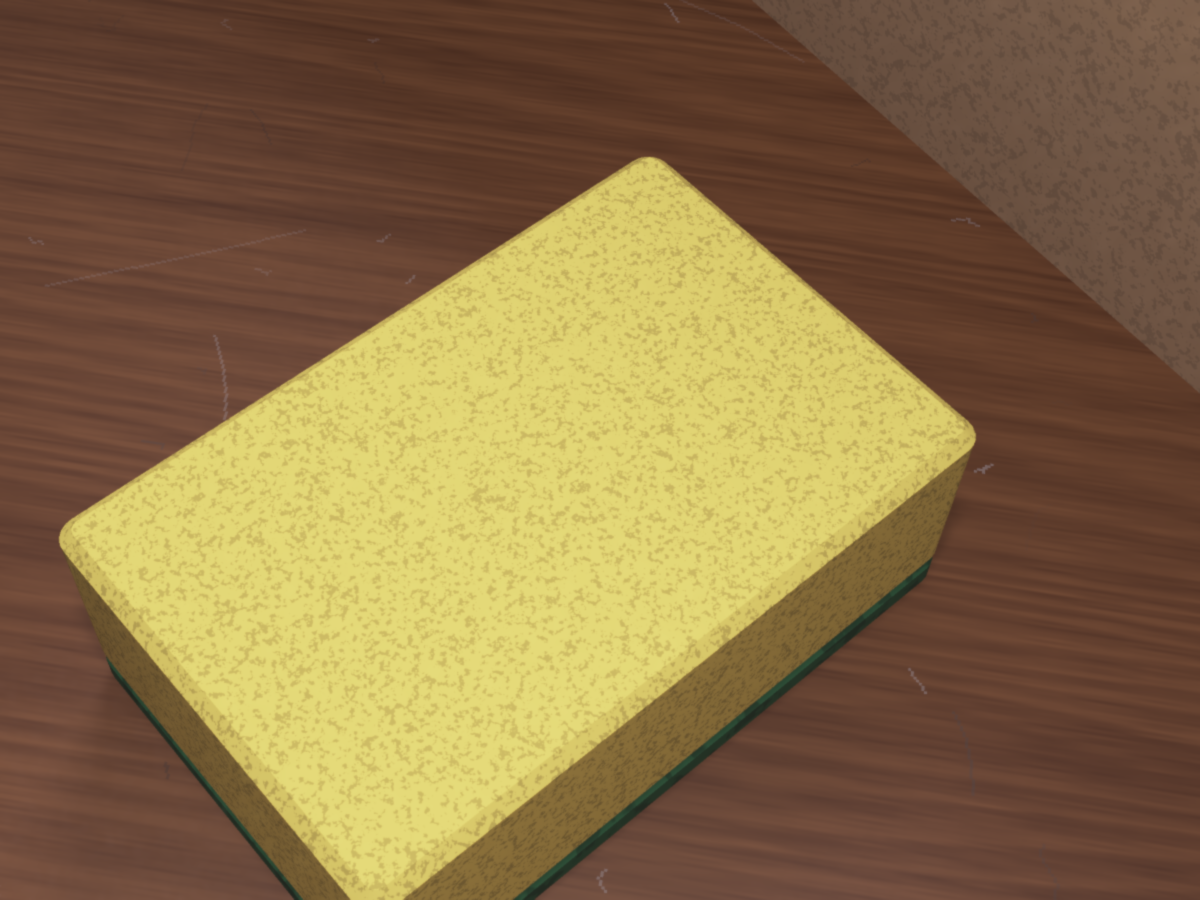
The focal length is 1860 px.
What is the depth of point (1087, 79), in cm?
29.9
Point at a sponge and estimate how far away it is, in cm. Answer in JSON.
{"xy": [520, 550], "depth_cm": 24.7}
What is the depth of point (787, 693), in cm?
28.2
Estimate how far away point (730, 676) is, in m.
0.255
